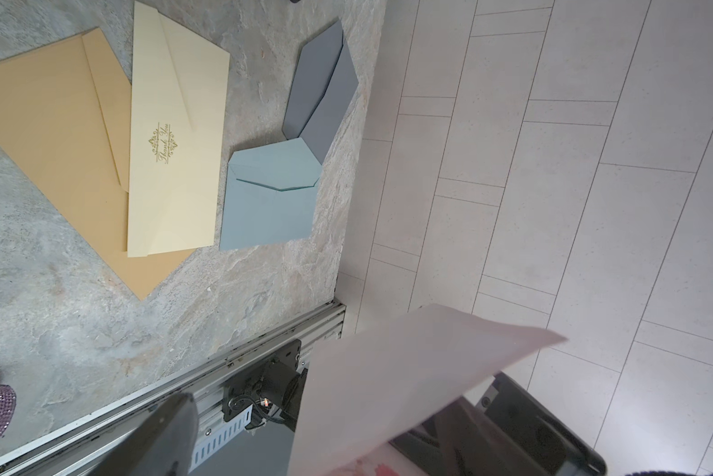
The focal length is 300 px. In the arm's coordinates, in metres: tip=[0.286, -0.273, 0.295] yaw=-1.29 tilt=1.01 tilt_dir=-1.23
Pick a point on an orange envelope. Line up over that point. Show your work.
Orange envelope: pixel (49, 101)
Spot straight below the gripper: (9, 220)
Gap right in the image ≈ 0.046 m
Gap up in the image ≈ 0.078 m
Image right, in the arm's axes = (cos(yaw), sin(yaw)) = (cos(-1.29), sin(-1.29)) = (0.277, -0.961)
Image up, in the arm's axes = (-sin(yaw), cos(yaw)) = (0.961, 0.277)
Move = gap right × image right + gap up × image up = 0.046 × (0.277, -0.961) + 0.078 × (0.961, 0.277) = (0.088, -0.023) m
Target = tip + move = (0.286, -0.273) + (0.088, -0.023) = (0.374, -0.296) m
Distance to move = √(0.088² + (-0.023)²) = 0.091 m
Lined up already (within 0.02 m)? 0.091 ≥ 0.02, so no
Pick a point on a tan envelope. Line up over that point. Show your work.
Tan envelope: pixel (178, 65)
Spot straight below the gripper: (9, 220)
Gap right in the image ≈ 0.163 m
Gap up in the image ≈ 0.106 m
Image right, in the arm's axes = (cos(yaw), sin(yaw)) = (cos(-1.29), sin(-1.29)) = (0.277, -0.961)
Image up, in the arm's axes = (-sin(yaw), cos(yaw)) = (0.961, 0.277)
Move = gap right × image right + gap up × image up = 0.163 × (0.277, -0.961) + 0.106 × (0.961, 0.277) = (0.147, -0.127) m
Target = tip + move = (0.286, -0.273) + (0.147, -0.127) = (0.433, -0.400) m
Distance to move = √(0.147² + (-0.127)²) = 0.194 m
Lined up already (within 0.02 m)? 0.194 ≥ 0.02, so no
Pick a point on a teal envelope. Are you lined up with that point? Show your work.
Teal envelope: pixel (269, 204)
Spot straight below the gripper: (9, 220)
Gap right in the image ≈ 0.282 m
Gap up in the image ≈ -0.071 m, after correcting for the viewing angle (in raw pixels, the point is above the landing spot)
Image right, in the arm's axes = (cos(yaw), sin(yaw)) = (cos(-1.29), sin(-1.29)) = (0.277, -0.961)
Image up, in the arm's axes = (-sin(yaw), cos(yaw)) = (0.961, 0.277)
Move = gap right × image right + gap up × image up = 0.282 × (0.277, -0.961) + (-0.071) × (0.961, 0.277) = (0.010, -0.291) m
Target = tip + move = (0.286, -0.273) + (0.010, -0.291) = (0.296, -0.564) m
Distance to move = √(0.010² + (-0.291)²) = 0.291 m
Lined up (within 0.02 m)? 0.291 ≥ 0.02, so no
